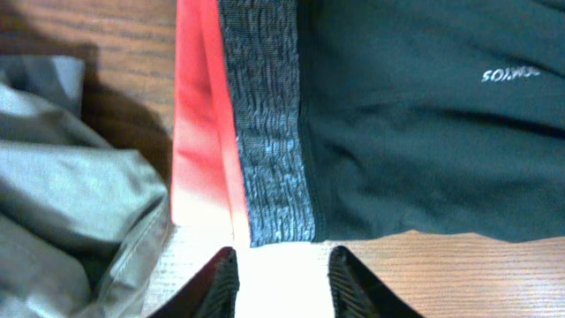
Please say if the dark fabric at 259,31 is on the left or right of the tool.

left

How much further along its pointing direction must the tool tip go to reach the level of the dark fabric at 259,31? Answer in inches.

roughly 3.2 inches

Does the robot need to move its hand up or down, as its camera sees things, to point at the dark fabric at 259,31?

up

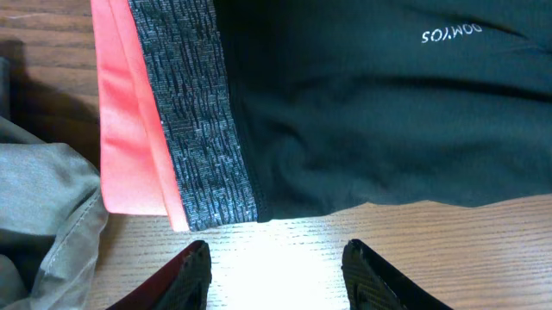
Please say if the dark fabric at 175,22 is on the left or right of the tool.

left

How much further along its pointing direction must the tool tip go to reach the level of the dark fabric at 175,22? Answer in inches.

roughly 2.9 inches

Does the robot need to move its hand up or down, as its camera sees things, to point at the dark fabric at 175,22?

up

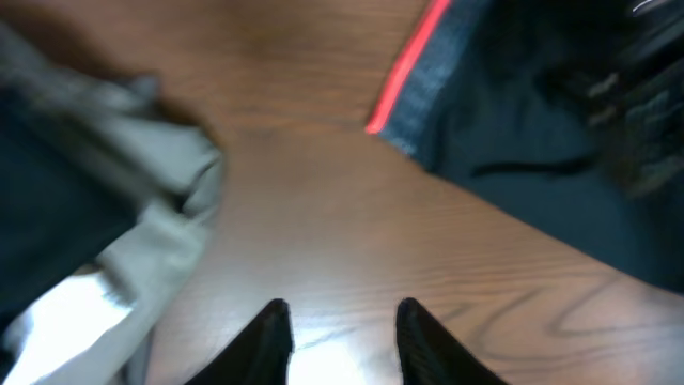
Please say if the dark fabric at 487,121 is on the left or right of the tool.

right

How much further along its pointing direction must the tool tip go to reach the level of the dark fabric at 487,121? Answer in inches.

roughly 10.7 inches

